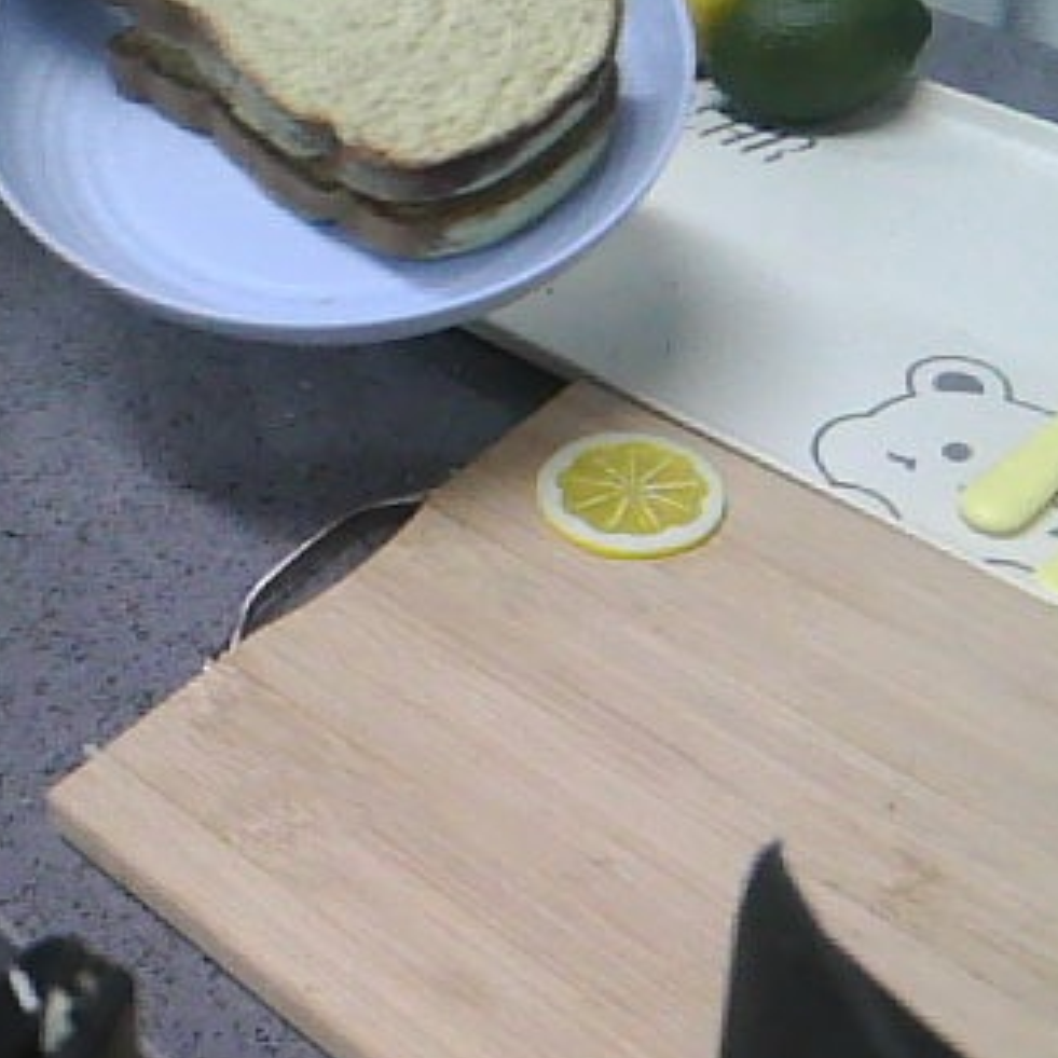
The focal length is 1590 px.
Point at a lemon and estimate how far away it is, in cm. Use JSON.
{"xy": [632, 496], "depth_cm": 49.3}
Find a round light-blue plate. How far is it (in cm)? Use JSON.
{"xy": [127, 192], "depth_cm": 50.6}
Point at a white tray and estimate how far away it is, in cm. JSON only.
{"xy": [862, 305], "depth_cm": 59.5}
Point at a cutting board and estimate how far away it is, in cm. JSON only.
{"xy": [467, 804], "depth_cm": 41.4}
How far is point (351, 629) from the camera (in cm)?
45.8
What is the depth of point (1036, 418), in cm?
54.5
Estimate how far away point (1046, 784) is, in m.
0.416
